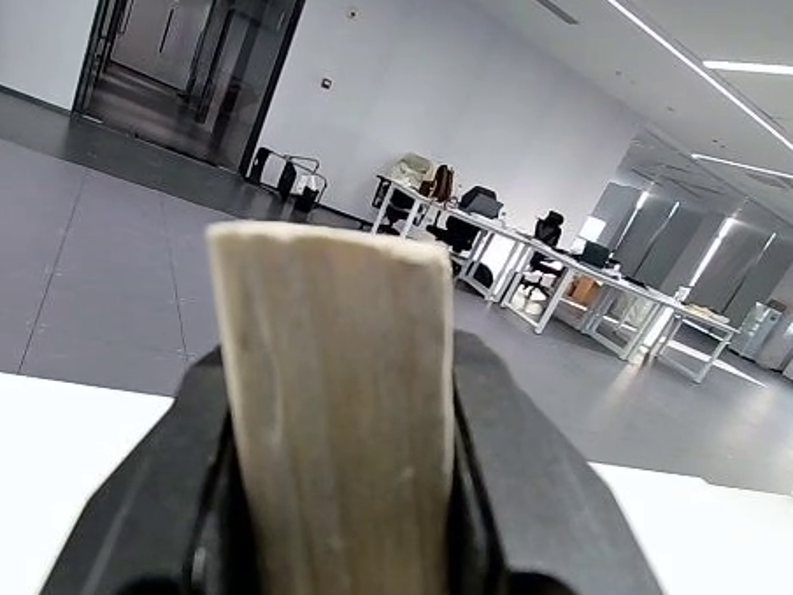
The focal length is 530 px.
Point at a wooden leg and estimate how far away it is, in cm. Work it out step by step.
Location: (334, 318)
Edges: (242, 474), (451, 474)
Apparent size = 451 - 242 = 209 px
Physical size: about 2.5 cm
Distance from the camera = focal length * physical size / apparent size = 530 * 2.5 / 209 = 6.3 cm
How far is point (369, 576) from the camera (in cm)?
6.6
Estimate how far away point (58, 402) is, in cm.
37.7
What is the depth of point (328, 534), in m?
0.064
